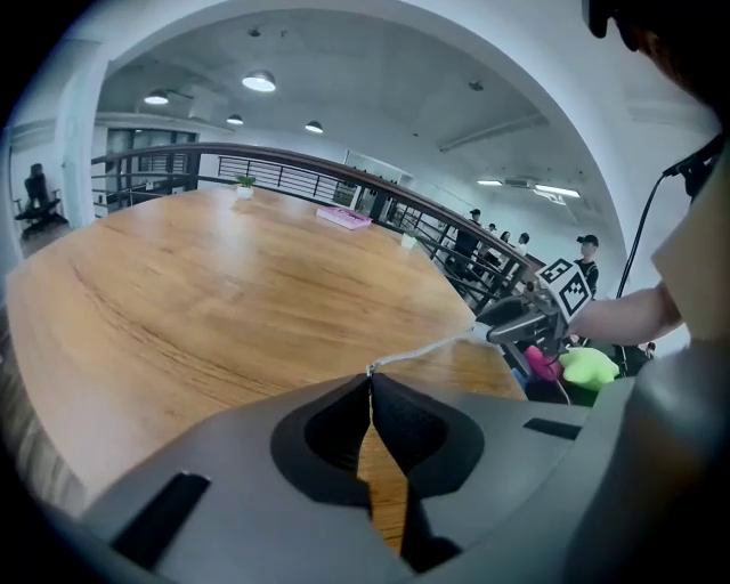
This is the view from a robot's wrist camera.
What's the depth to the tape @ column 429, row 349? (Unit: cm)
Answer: roughly 22.2 cm
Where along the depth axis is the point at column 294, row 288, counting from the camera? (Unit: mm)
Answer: roughly 235 mm
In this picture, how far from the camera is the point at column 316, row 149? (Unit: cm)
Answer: roughly 478.8 cm
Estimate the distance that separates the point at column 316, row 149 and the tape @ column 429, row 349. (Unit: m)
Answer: roughly 6.910 m
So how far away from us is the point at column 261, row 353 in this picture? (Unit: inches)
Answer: roughly 5.6 in
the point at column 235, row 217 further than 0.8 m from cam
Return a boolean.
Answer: false
